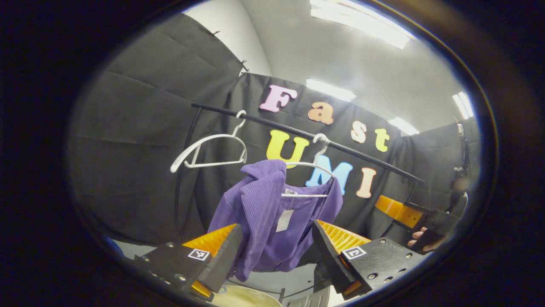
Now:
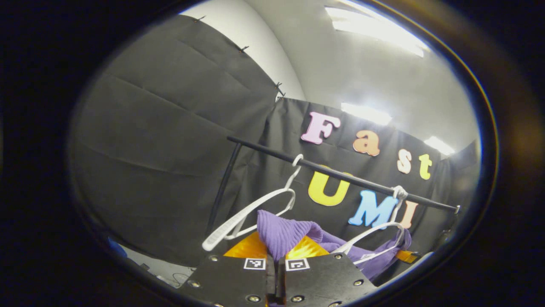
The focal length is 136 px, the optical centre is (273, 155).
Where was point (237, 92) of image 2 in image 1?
[202, 69]
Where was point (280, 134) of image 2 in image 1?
[240, 104]
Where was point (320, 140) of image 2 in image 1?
[277, 109]
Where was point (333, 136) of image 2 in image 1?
[290, 105]
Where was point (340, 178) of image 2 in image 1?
[271, 126]
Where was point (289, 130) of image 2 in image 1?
[249, 101]
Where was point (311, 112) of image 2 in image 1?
[271, 85]
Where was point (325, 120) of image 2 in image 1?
[283, 92]
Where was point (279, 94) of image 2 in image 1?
[243, 69]
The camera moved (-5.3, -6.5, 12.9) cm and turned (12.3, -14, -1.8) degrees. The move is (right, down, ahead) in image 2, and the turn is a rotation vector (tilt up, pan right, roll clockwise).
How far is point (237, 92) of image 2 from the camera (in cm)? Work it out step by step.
Same point in image 1: (202, 69)
Lens distortion: too large to triangulate
Depth by eye: about 87.5 cm
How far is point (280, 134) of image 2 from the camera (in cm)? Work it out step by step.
Same point in image 1: (240, 104)
Lens distortion: too large to triangulate
Depth by eye: about 113.2 cm
